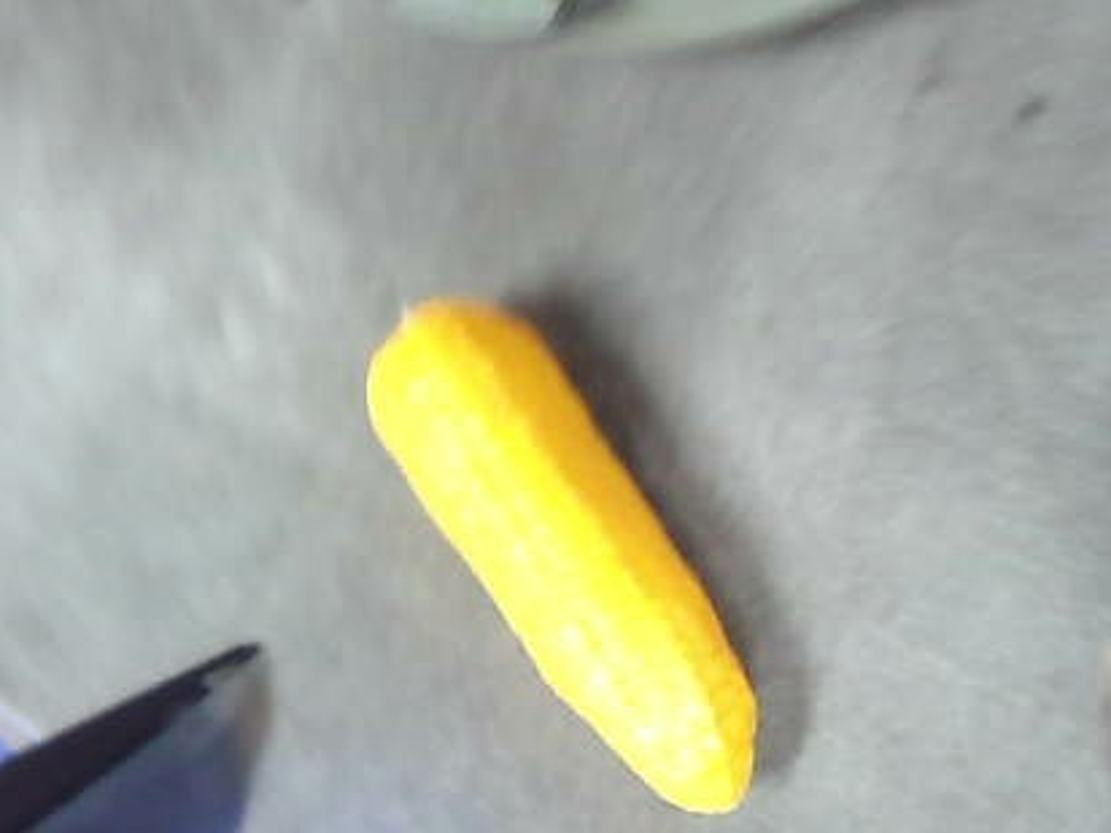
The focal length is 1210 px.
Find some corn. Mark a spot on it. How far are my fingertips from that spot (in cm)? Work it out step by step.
Where the fingertips would meet: pixel (707, 678), depth ≈ 13.4 cm
Corn: pixel (486, 427), depth ≈ 27.1 cm
Ahead = object depth - fingertip depth = 27.1 - 13.4 = 13.7 cm
Right of the fingertips ≈ -5.0 cm
Down from the fingertips ≈ -3.0 cm
Distance = sqrt(ahead^2 + right^2 + down^2) = sqrt(13.7^2 + (-5.0)^2 + (-3.0)^2) = 14.9 cm
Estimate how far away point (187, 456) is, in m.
0.352
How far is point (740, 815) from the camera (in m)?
0.276
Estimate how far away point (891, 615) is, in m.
0.269
